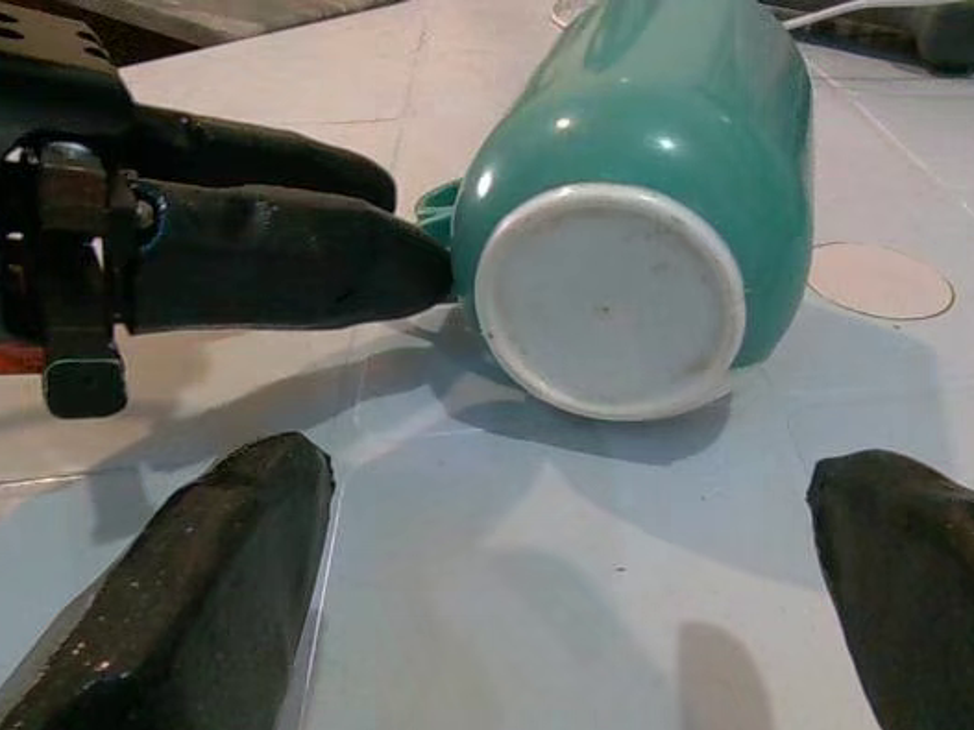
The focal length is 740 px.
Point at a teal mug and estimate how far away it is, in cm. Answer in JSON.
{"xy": [623, 226], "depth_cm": 13.5}
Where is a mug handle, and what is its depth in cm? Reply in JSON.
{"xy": [438, 204], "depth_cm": 18.7}
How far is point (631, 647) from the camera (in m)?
0.139
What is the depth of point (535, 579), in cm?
15.0
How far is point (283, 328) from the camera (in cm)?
15.2
